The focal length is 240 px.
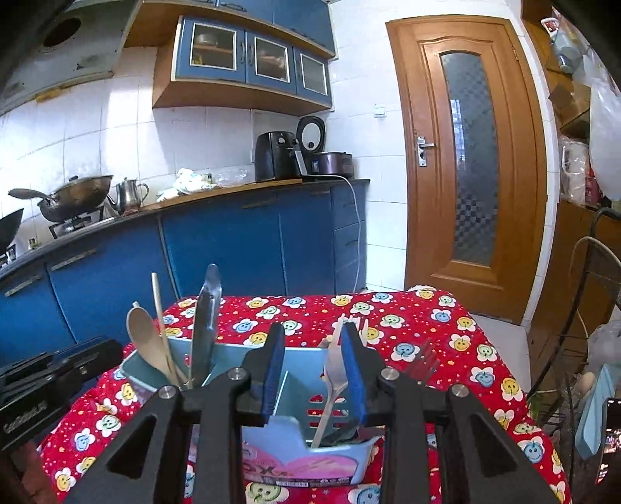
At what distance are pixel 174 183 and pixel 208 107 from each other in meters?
0.682

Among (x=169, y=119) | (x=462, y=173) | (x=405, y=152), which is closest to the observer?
(x=169, y=119)

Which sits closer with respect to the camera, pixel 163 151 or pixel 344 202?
pixel 163 151

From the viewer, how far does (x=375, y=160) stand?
1.346m

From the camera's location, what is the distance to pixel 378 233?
59.57 inches

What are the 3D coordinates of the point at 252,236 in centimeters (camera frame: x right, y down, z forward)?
(-21.4, -12.1, 85.3)

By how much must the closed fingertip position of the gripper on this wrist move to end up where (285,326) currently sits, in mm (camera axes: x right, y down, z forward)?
(-41, 53, 234)

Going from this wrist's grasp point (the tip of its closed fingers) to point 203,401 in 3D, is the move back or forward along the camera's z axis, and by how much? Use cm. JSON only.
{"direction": "back", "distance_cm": 6.6}

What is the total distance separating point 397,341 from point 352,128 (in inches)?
57.88

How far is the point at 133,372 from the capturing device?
0.139 metres

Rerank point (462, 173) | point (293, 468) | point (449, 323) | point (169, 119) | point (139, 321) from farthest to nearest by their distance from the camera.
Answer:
point (462, 173) → point (169, 119) → point (449, 323) → point (139, 321) → point (293, 468)

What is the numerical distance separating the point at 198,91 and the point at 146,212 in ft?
2.354

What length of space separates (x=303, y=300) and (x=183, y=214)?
467 millimetres

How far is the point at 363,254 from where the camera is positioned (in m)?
1.579

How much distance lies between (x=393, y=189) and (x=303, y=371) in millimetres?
1405

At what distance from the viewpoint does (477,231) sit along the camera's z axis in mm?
1096

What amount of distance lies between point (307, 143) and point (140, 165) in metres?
1.014

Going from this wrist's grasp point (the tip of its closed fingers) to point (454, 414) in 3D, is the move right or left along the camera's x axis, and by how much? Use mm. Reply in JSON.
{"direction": "right", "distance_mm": 39}

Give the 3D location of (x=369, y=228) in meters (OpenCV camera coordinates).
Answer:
(0.387, -0.275, 1.539)

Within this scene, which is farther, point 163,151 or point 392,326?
point 163,151

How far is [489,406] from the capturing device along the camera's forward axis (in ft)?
0.557

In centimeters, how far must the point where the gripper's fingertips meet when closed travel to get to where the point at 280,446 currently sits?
7.3

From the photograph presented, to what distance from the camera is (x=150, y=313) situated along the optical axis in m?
0.586

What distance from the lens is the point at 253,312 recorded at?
1.334 ft

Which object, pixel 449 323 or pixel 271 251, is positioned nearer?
pixel 449 323

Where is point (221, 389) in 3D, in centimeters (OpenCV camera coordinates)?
(-3.0, 4.0, 6.8)

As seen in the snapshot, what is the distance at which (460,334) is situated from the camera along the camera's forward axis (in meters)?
0.292
